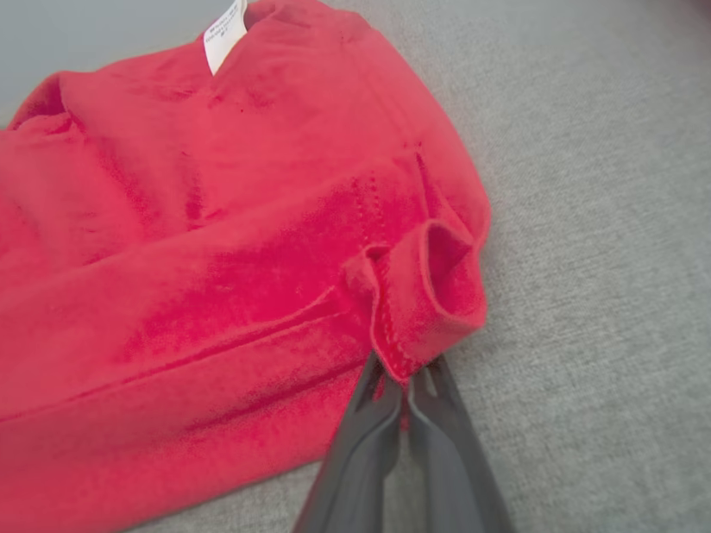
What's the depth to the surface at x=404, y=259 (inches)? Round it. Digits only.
4
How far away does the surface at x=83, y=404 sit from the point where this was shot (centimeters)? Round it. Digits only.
11
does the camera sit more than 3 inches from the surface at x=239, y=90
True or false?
True.
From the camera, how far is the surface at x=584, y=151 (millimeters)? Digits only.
119
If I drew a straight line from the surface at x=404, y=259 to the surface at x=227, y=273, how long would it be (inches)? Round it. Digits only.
2
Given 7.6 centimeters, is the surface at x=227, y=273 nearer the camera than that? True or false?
False.
